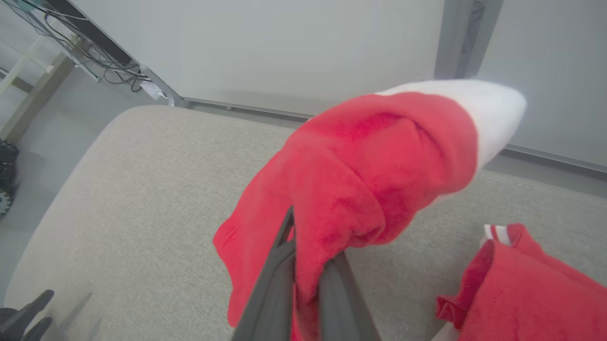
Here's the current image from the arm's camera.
1. Range to point (219, 302) in millimeters? Format: JSON
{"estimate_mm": 252}
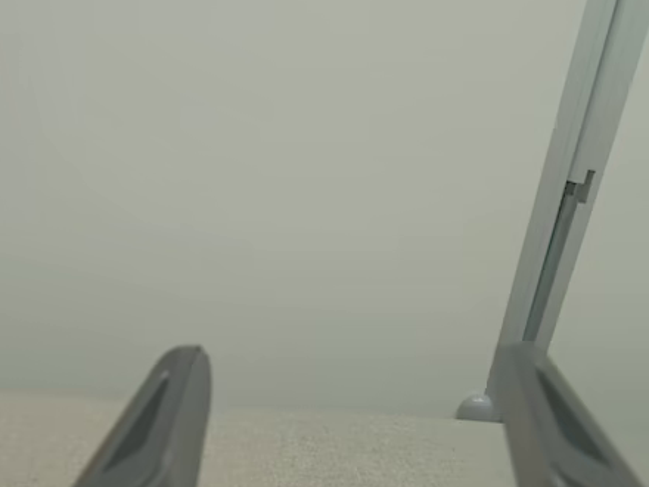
2. Range to point (379, 244) in millimeters? Format: JSON
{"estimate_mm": 746}
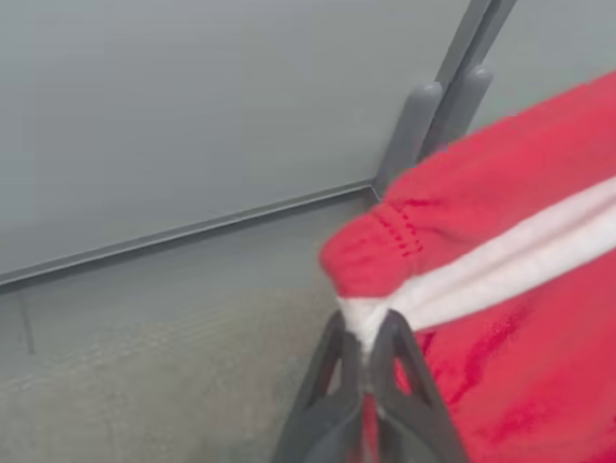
3. Range to point (162, 397) in millimeters? Format: JSON
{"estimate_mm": 262}
